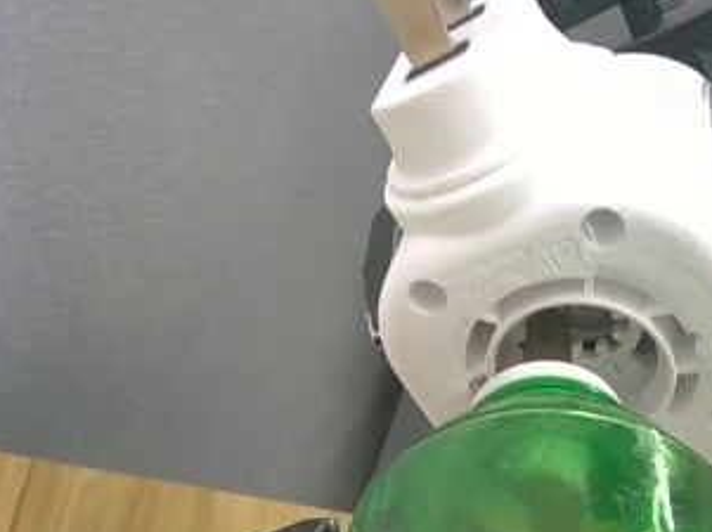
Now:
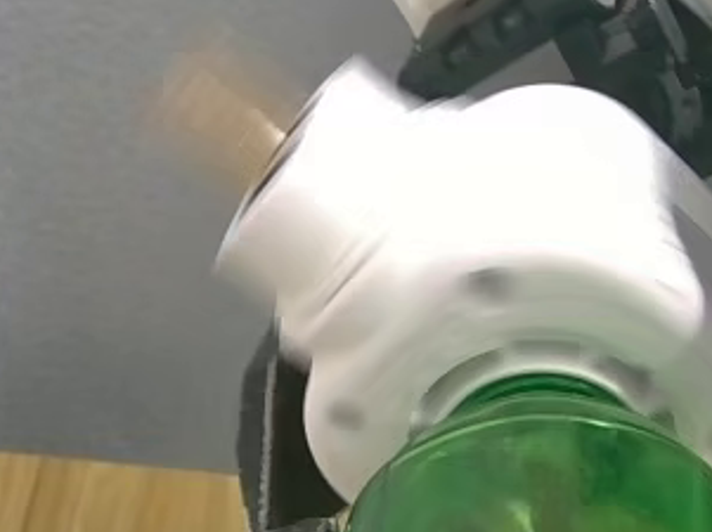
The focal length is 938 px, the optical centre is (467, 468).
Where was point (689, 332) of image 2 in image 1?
moved
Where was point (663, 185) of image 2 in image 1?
moved
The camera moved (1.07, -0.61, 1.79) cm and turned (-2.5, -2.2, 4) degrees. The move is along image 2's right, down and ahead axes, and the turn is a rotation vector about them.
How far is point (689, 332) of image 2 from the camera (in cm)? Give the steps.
In image 1: it moved, so can't triangulate
Depth: about 10.1 cm
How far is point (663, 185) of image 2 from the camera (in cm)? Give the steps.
In image 1: it moved, so can't triangulate
Depth: about 10.8 cm
